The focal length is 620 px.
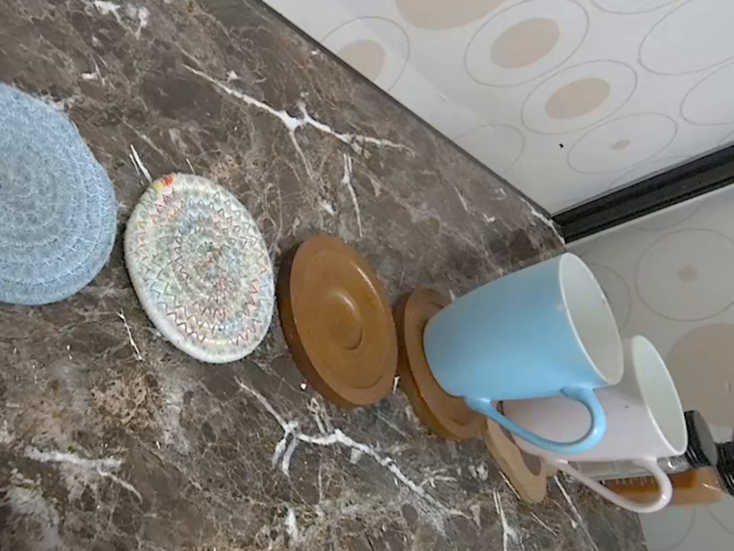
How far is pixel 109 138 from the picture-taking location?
317mm

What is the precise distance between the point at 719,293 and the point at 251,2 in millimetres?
626

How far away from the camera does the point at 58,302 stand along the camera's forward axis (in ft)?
0.857

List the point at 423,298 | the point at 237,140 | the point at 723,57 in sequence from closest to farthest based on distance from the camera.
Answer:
the point at 237,140, the point at 423,298, the point at 723,57

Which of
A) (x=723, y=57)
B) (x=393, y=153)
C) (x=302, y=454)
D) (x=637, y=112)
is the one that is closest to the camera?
(x=302, y=454)

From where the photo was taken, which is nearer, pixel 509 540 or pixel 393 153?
pixel 509 540

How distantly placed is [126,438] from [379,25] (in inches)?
17.71

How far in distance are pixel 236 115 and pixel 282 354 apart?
0.156 meters

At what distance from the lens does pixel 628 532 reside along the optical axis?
28.33 inches

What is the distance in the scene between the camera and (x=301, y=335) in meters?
0.383

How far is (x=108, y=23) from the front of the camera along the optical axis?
1.130 feet

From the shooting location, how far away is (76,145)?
0.289 metres

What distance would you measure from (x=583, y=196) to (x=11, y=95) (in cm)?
77.5

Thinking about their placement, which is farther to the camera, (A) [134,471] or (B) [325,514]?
(B) [325,514]

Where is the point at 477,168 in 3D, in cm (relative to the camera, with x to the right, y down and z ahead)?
(10.6, -10.7, 73.3)

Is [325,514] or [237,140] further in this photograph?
[237,140]

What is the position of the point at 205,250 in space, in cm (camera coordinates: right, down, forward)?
(-9.1, -1.3, 34.2)

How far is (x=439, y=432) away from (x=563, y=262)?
0.137m

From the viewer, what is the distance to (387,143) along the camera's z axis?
585mm

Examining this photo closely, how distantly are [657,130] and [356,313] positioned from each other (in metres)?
0.513

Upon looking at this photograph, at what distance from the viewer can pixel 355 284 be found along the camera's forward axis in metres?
0.451

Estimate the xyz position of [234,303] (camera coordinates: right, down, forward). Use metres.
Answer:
(-0.076, 0.015, 0.347)

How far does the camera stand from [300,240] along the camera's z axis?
432 mm
